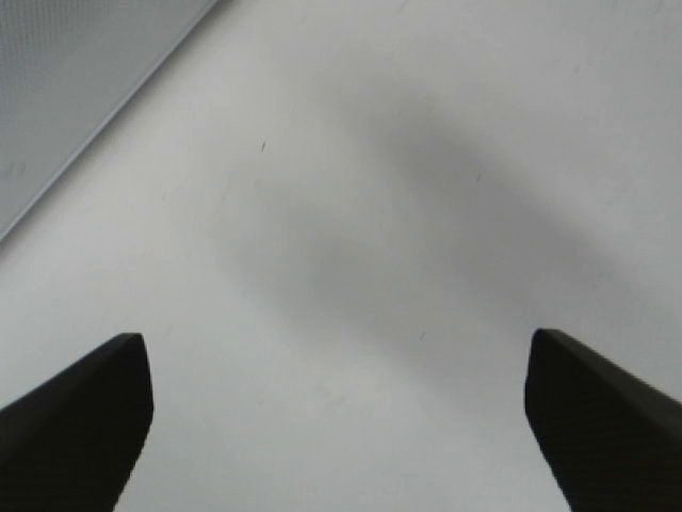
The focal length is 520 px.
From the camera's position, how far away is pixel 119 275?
271 millimetres

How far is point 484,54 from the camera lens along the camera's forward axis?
247 mm

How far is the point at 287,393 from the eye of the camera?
0.815ft

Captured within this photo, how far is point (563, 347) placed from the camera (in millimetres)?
107

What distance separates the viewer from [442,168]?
0.246 m

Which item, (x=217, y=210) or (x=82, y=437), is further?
(x=217, y=210)

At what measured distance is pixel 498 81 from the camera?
245 mm

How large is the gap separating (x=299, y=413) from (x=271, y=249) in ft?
0.257

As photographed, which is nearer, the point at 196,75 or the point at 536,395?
the point at 536,395

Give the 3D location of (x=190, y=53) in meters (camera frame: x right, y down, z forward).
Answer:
(-0.077, -0.092, 0.273)

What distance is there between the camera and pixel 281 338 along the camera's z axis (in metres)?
0.251

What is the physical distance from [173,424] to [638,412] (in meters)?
0.227

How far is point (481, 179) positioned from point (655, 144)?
7.4 centimetres

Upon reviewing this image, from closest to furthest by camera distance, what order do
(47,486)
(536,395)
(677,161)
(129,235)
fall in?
(47,486) → (536,395) → (677,161) → (129,235)

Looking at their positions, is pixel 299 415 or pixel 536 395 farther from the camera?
pixel 299 415

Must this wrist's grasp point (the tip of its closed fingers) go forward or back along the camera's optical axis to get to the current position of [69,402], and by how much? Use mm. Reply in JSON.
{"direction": "back", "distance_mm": 33}

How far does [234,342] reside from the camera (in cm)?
25.5

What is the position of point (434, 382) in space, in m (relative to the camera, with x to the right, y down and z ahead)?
(0.043, 0.067, 0.238)

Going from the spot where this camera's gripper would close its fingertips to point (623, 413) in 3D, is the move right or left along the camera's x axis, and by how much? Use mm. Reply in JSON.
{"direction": "right", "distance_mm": 46}

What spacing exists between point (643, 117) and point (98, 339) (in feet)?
0.919

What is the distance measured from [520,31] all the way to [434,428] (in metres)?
0.185

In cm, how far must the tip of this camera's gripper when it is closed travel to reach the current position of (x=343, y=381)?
12.8

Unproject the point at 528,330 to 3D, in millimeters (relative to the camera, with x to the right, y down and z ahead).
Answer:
(84, 43, 235)

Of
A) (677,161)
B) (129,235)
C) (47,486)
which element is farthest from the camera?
(129,235)

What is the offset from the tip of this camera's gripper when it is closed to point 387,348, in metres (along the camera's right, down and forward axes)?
(0.022, 0.021, 0.119)

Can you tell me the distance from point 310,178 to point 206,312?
8.3 cm

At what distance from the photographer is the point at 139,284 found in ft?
0.881
